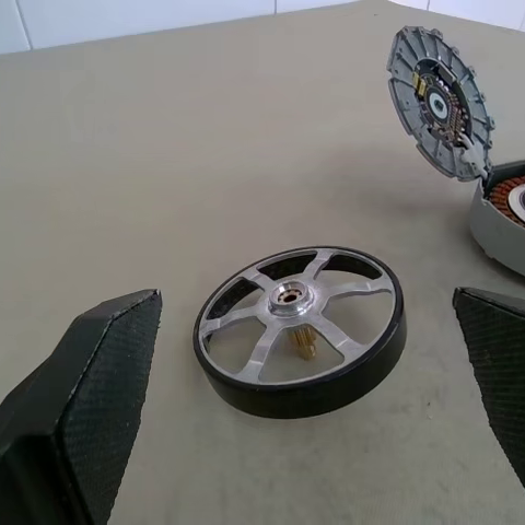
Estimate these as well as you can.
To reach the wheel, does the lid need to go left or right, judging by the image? left
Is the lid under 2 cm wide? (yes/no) No.
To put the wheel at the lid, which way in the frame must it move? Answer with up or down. up
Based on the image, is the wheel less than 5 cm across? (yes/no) No.
